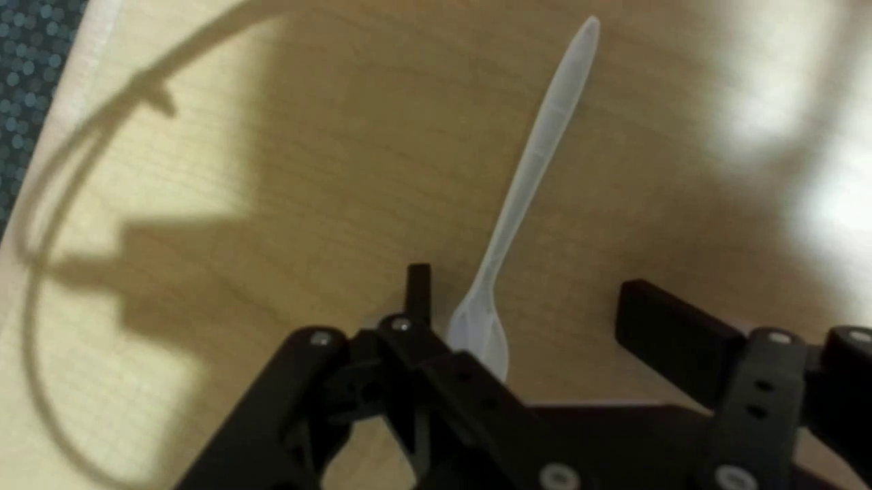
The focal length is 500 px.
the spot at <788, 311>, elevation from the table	0 centimetres
